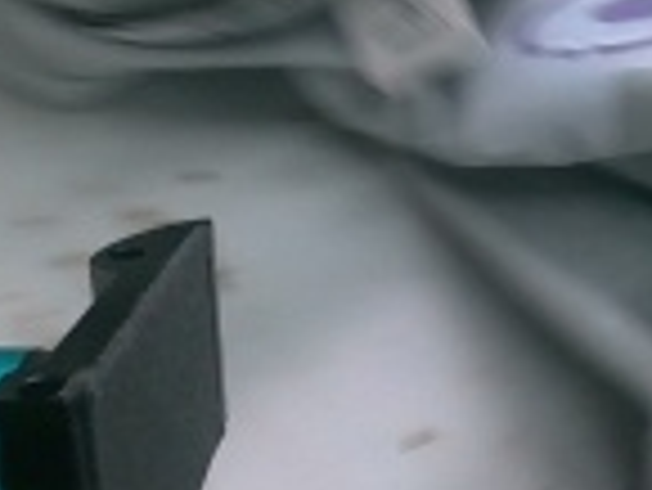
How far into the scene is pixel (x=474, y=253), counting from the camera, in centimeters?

17.0 centimeters

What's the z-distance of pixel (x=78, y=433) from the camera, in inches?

3.0 inches

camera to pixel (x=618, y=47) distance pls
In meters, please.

0.162 meters

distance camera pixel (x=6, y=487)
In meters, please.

0.077 meters

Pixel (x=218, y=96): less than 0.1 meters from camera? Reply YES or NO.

NO

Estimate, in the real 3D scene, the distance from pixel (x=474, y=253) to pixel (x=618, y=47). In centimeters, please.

4.3 centimeters

